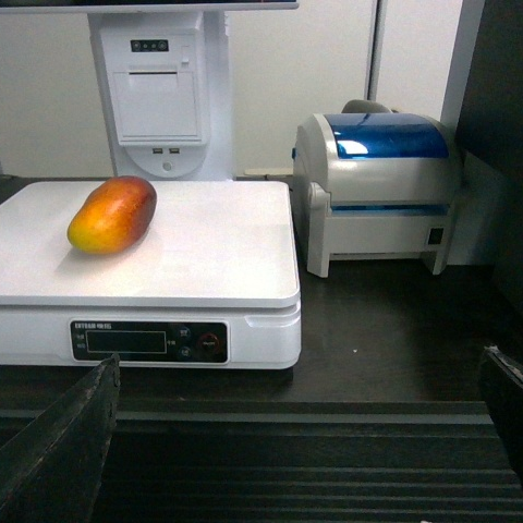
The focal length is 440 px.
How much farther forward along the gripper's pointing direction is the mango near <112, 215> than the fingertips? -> The mango near <112, 215> is 0.290 m ahead.
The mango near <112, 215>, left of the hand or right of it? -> Should be left.
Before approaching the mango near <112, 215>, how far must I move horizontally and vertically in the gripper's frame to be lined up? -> You'd move 0.139 m left and 0.085 m down.
